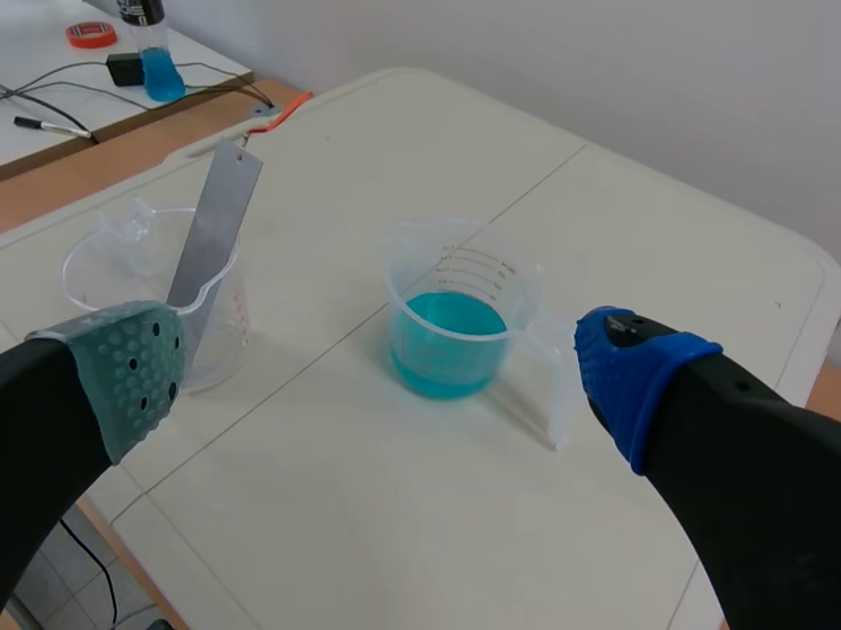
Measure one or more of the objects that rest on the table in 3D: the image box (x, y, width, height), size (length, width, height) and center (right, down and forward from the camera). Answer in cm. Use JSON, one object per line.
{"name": "clear plastic measuring cup", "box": [384, 219, 196, 225], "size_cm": [13.9, 9.1, 8.4], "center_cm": [4.2, 0.7, 33.2]}

